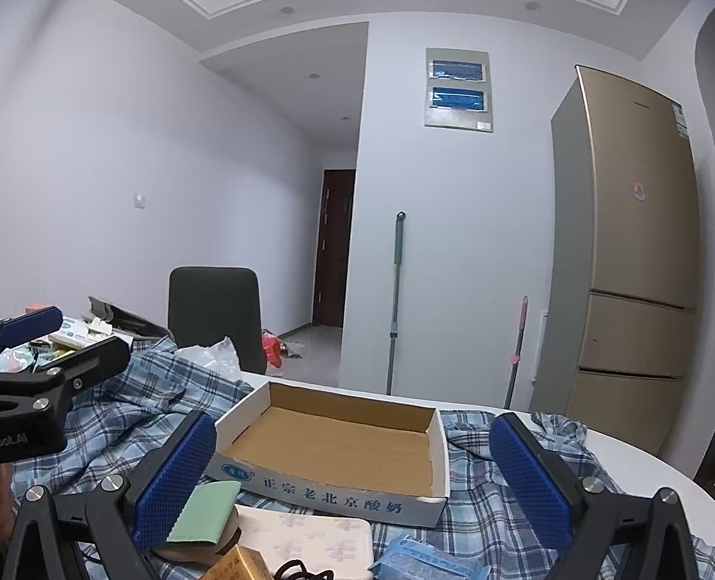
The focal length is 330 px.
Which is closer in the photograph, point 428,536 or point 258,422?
point 428,536

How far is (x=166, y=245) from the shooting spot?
1.854 m

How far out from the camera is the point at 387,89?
1433mm

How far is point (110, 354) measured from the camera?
0.121 m

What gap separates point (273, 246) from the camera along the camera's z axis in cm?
324.4

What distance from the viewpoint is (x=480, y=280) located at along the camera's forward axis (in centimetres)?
137.6

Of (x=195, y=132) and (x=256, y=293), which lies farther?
(x=195, y=132)

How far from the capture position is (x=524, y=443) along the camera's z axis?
0.273ft

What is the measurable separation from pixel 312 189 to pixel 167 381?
12.836ft

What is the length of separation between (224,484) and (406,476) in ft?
0.642

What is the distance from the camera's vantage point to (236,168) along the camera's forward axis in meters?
2.484

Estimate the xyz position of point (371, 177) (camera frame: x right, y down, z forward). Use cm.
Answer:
(6.6, -53.8, 149.0)

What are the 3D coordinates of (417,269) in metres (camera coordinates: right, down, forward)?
(0.270, -0.096, 1.451)

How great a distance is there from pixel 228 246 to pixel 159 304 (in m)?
0.845

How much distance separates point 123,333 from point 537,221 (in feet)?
5.053

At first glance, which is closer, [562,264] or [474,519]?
[474,519]

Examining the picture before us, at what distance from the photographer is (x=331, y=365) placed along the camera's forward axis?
2.962 meters
